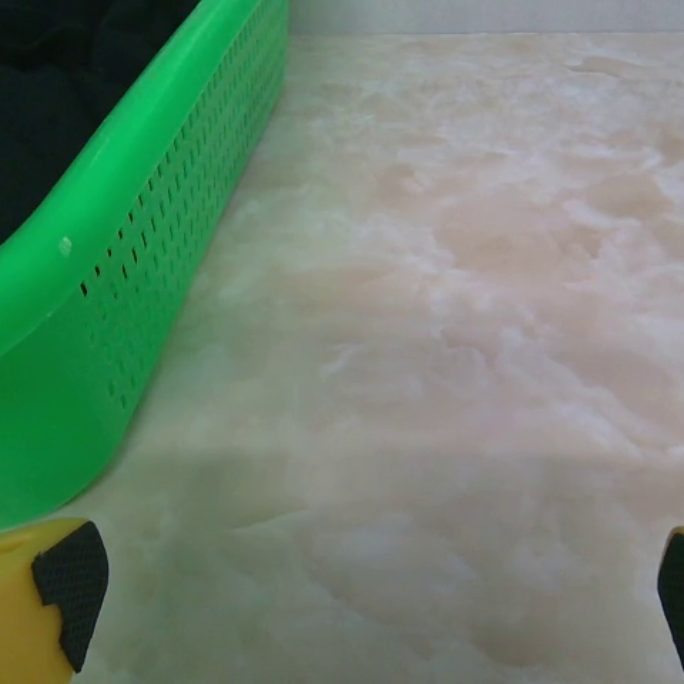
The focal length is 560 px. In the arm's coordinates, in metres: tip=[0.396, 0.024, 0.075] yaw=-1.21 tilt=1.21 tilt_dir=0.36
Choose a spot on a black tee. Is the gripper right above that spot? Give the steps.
Black tee: pixel (16, 114)
Where the gripper would land: (383, 655)
Offset right in the image: about -0.134 m
Offset up in the image: about 0.163 m
Image right, in the arm's axes = (cos(yaw), sin(yaw)) = (cos(-1.21), sin(-1.21)) = (0.353, -0.936)
Image up, in the arm's axes = (-sin(yaw), cos(yaw)) = (0.936, 0.353)
Move = offset right * image right + offset up * image up = -0.134 * (0.353, -0.936) + 0.163 * (0.936, 0.353) = (0.105, 0.183) m
Goal = tip + move = (0.396, 0.024) + (0.105, 0.183) = (0.501, 0.207) m
Length of the move = sqrt(0.105^2 + 0.183^2) = 0.211 m
Lined up (within 0.02 m)? 0.211 >= 0.02, so no
